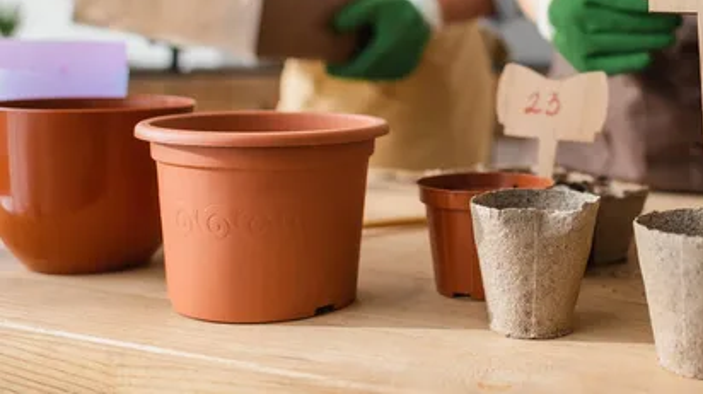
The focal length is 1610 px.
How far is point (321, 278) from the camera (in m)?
0.992
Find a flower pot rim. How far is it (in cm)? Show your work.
Pixel: (261, 137)
Opposite edges: (135, 132), (388, 128)
Apparent size = √((388 - 135)² + (132 - 128)²) = 253 px
Actual size ≈ 15.4 cm
Distance from the camera = focal length · actual size / apparent size = 1610 · 15.4 / 253 = 98.0 cm
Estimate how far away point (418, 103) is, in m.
1.961
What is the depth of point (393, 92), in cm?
193.7
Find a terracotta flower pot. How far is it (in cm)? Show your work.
Pixel: (261, 210)
Opposite edges: (171, 302), (357, 116)
Apparent size = √((357 - 171)² + (302 - 116)²) = 263 px
Actual size ≈ 16.0 cm
Distance from the camera = focal length · actual size / apparent size = 1610 · 16.0 / 263 = 97.9 cm
